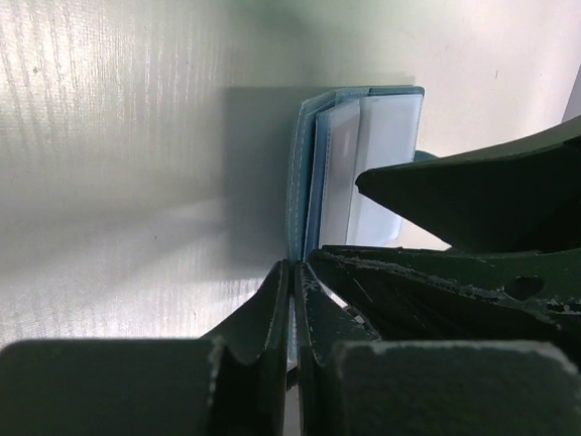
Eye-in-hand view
- quick check: the surface at (489, 209) or the surface at (499, 93) closer to cam?
- the surface at (489, 209)
- What's the camera's distance to the surface at (191, 266)?
- 159 mm
- From the camera's point of view, is the surface at (293, 241) more than 90 mm away? True or false?
- true
- Range to the surface at (210, 38)?
- 133 mm
- What's the distance to the surface at (207, 294) from the camera position?
- 170 mm
- How far would I have to move to get from the surface at (210, 38) to the surface at (489, 209) in a straight line?
- 131 mm
- What's the distance to the surface at (49, 82) from the camera position?
- 104 mm
